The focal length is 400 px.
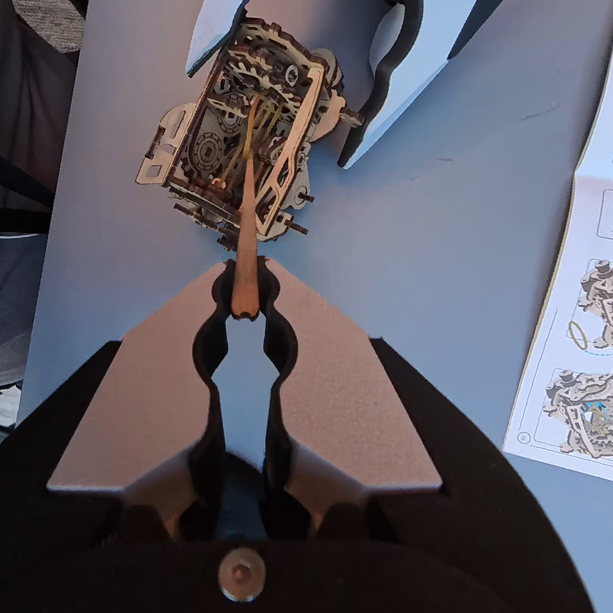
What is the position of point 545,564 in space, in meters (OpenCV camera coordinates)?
(0.032, 0.035, 0.061)

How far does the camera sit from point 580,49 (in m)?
0.227

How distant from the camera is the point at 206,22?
15.9 cm

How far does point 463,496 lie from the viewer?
0.223 ft

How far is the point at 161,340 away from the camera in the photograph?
0.300 feet

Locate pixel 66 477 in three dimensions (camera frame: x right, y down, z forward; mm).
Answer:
(-40, 28, 61)

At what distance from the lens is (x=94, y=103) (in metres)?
0.239

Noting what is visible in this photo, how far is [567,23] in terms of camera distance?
8.93 inches

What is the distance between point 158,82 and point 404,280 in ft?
0.637

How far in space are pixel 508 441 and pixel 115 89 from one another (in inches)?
12.39

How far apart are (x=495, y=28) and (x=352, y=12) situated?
7.7 centimetres

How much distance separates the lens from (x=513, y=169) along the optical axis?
0.232 meters

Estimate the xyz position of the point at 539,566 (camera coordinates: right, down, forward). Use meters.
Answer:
(0.031, 0.035, 0.061)

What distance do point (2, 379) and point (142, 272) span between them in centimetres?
21.1

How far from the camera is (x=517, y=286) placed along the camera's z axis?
23.5 centimetres

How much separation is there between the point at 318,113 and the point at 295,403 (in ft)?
0.539

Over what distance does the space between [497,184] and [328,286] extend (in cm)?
10.5

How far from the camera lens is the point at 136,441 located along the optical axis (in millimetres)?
68
